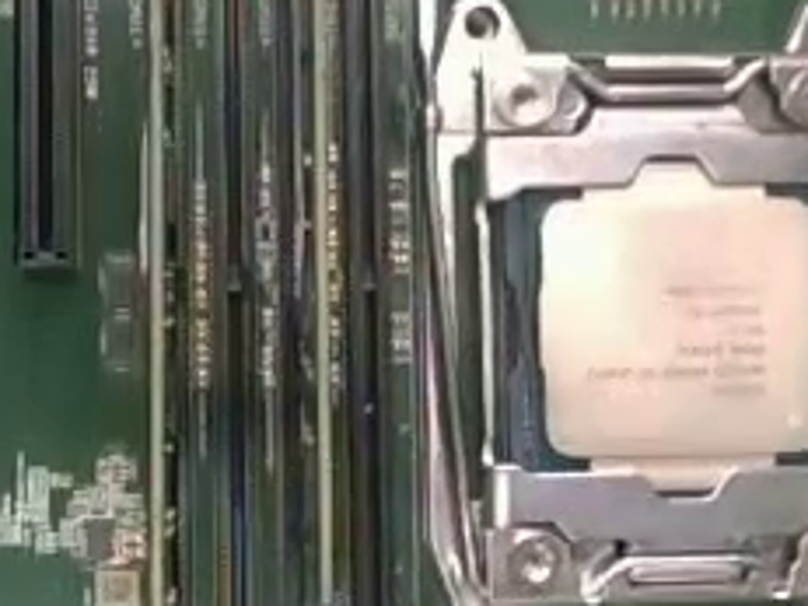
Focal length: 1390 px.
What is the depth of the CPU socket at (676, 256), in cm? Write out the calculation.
Actual span ≈ 8.3 cm
Endpoints: (676, 57), (676, 600)
Apparent span = 600 - 57 = 543 px
Depth = focal length × actual span / apparent span = 1390 × 8.3 / 543 = 21.2 cm
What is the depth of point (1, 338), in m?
0.21
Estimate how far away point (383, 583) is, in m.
0.21
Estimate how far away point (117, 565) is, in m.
0.21
